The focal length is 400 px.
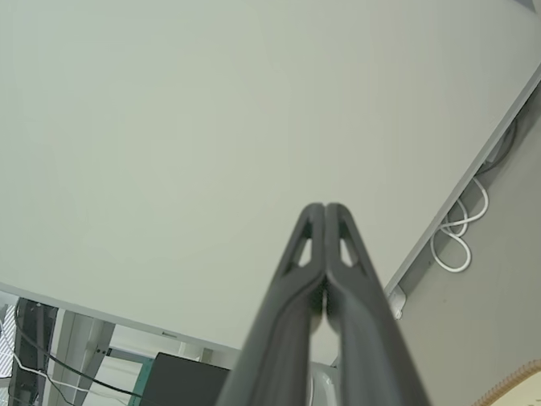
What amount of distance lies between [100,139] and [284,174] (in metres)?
0.332

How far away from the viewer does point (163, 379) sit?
221.2cm

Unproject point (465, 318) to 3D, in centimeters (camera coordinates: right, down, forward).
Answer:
(37.4, 22.5, 71.4)

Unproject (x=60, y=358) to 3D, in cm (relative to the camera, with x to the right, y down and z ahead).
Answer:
(-59.8, 44.6, 121.4)

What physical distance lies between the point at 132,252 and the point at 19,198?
225mm

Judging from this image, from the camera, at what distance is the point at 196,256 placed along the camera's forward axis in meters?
0.863

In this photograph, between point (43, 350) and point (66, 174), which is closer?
point (66, 174)

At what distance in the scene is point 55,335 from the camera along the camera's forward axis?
44.41 inches

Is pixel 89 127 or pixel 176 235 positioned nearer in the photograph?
pixel 89 127

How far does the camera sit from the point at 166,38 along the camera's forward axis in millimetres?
647

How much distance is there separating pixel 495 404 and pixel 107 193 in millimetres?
724

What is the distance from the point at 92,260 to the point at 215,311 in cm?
28.2

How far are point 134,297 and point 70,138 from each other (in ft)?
1.232

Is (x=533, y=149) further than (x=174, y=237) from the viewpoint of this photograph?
No

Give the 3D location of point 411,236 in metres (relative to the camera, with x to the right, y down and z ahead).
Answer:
(0.305, 0.074, 0.821)

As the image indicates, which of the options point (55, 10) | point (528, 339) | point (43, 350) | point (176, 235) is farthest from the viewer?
point (43, 350)

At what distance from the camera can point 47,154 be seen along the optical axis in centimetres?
75.8

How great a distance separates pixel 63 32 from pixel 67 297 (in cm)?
56.5

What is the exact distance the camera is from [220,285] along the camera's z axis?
0.901 metres

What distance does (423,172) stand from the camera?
2.443ft

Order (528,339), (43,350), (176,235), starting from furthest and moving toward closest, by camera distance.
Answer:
(43,350) > (176,235) > (528,339)

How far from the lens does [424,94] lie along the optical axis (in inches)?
26.31

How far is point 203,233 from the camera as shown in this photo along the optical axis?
32.77 inches
